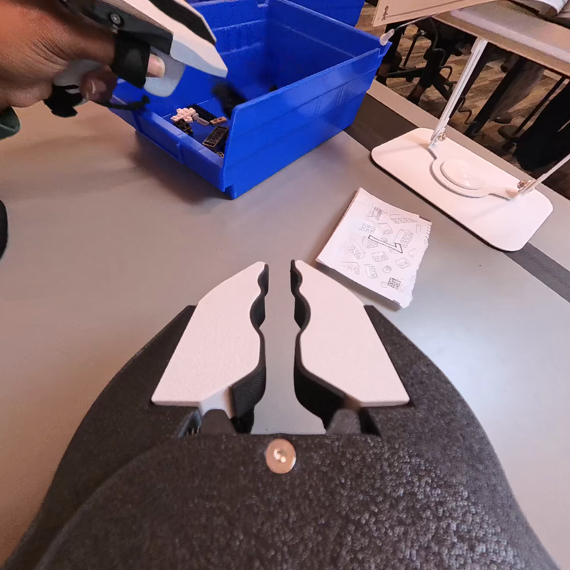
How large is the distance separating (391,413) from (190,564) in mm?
48

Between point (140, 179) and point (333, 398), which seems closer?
point (333, 398)

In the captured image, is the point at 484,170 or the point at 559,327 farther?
the point at 484,170

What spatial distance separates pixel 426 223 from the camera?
29.8 centimetres

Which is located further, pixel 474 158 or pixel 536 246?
pixel 474 158

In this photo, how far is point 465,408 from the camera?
6.3 cm

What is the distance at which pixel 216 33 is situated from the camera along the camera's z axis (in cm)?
33.6

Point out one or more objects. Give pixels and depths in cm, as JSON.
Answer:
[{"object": "torn white paper bag", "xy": [376, 249], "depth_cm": 26.3}, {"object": "black assembly", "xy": [226, 96], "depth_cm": 38.1}]

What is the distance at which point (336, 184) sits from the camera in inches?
12.66

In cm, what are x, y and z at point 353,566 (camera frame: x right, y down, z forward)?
(1.0, 4.2, 3.8)

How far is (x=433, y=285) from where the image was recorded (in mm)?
259

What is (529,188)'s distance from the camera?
0.323 meters

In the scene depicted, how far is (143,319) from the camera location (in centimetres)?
20.3

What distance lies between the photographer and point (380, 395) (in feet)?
0.215

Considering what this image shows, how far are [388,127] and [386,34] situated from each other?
13.8 cm

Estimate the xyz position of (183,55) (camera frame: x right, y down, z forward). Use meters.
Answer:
(-0.081, -0.184, 0.195)

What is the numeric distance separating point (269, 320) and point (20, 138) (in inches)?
14.58

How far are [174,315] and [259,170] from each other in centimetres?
18.3
